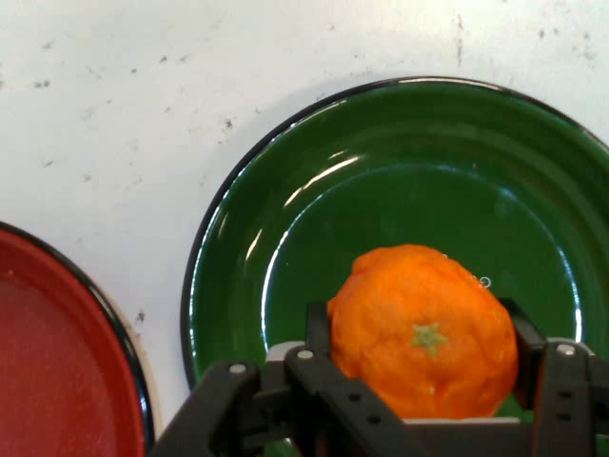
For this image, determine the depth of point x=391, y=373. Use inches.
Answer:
That's 5.9 in.
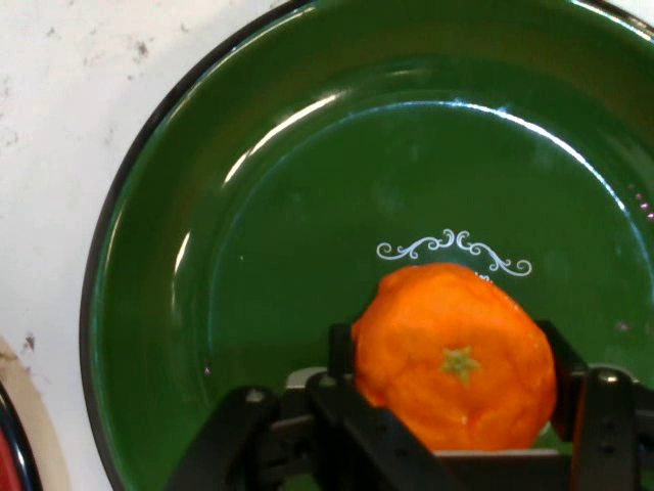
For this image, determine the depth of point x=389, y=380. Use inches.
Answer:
That's 6.2 in.
